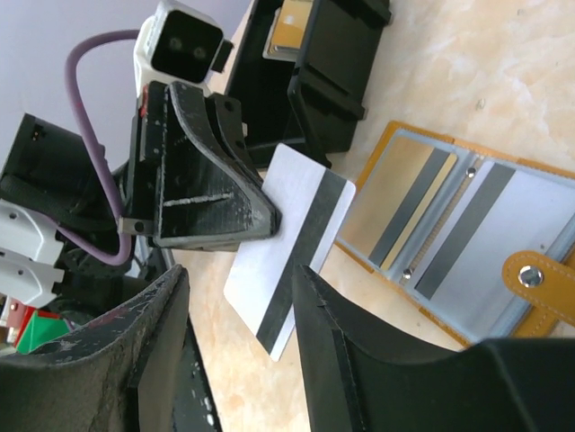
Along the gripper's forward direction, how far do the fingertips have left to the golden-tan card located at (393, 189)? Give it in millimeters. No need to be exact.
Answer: approx. 109 millimeters
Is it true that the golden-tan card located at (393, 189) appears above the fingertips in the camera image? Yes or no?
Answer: yes
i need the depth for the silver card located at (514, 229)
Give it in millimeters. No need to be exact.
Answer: approx. 200 millimeters
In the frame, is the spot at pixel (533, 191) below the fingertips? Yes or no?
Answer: no
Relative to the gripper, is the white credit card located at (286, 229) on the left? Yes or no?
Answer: no
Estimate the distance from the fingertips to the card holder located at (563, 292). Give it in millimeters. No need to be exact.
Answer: approx. 141 millimeters
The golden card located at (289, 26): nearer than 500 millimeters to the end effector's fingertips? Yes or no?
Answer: yes
